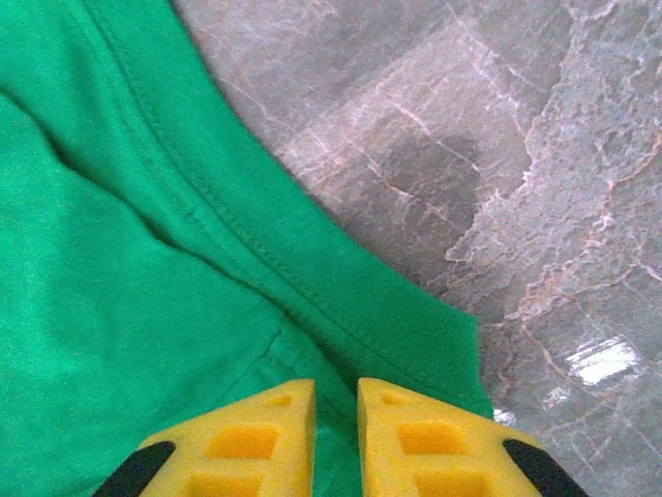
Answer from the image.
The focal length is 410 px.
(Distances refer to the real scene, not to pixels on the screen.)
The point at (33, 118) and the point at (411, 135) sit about 104 mm from each other.
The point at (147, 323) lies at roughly 112 mm from the camera.
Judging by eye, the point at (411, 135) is 98 mm from the camera.
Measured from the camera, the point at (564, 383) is 100 mm away.
